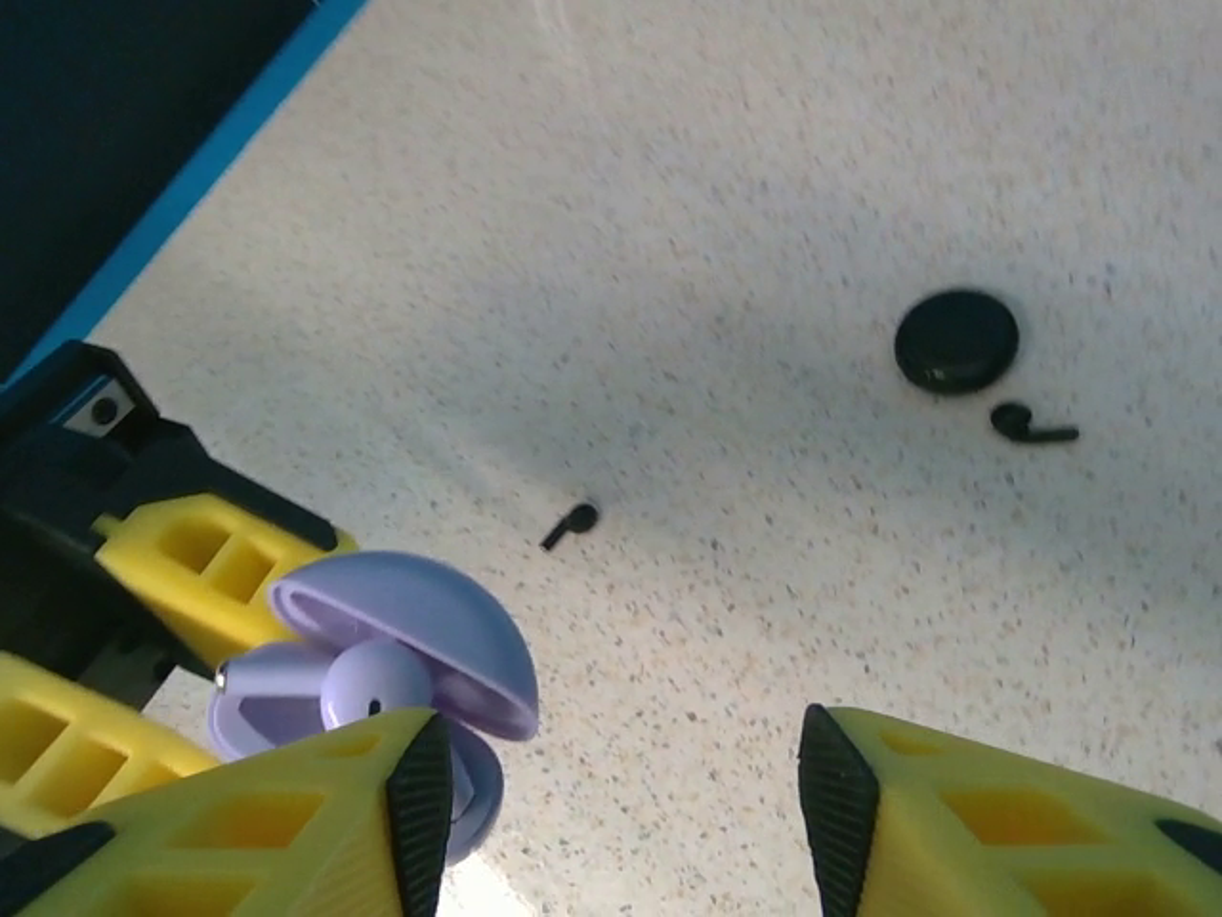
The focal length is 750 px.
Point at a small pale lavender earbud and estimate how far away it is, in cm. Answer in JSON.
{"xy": [375, 677], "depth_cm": 10.7}
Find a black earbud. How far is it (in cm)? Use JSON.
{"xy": [1012, 419], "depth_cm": 30.2}
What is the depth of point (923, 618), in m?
0.294
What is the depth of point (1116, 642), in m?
0.268
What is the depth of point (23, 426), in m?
0.141
